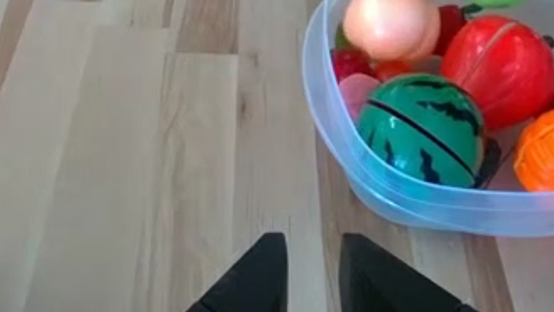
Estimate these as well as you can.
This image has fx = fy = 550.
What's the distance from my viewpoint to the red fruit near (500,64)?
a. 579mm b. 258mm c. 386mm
b. 258mm
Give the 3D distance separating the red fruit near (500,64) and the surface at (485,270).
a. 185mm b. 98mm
b. 98mm
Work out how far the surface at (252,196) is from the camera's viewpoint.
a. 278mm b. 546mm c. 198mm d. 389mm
a. 278mm
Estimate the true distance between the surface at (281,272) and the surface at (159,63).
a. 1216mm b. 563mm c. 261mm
c. 261mm
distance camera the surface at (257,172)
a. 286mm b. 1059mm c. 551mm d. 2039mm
a. 286mm
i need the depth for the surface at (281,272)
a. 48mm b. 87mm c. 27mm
b. 87mm
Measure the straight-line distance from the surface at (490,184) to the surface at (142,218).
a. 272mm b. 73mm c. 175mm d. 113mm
c. 175mm
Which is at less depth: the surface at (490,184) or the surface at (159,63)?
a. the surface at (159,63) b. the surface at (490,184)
b. the surface at (490,184)
